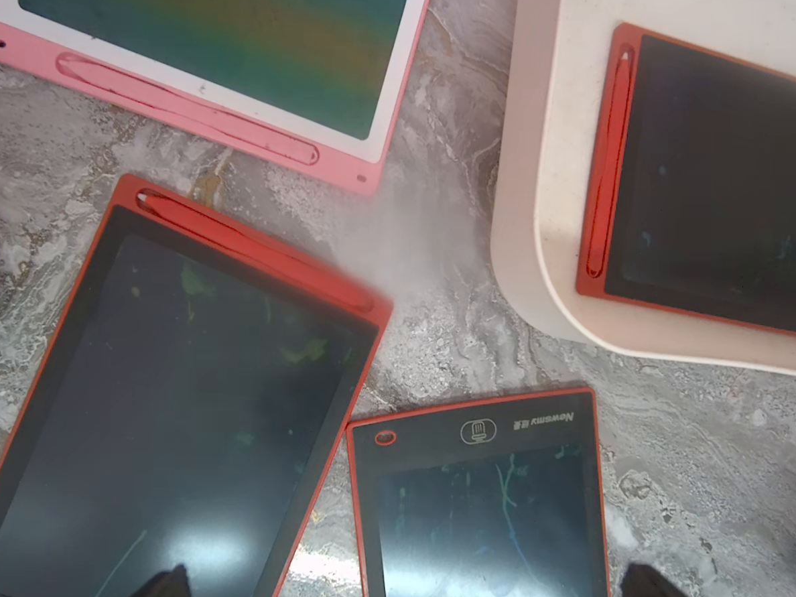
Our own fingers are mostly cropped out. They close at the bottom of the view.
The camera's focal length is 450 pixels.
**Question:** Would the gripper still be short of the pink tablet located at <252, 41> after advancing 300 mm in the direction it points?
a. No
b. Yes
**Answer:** a

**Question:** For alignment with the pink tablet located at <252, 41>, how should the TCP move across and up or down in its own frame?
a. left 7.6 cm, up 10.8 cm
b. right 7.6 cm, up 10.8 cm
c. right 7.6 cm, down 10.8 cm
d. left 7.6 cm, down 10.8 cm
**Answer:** a

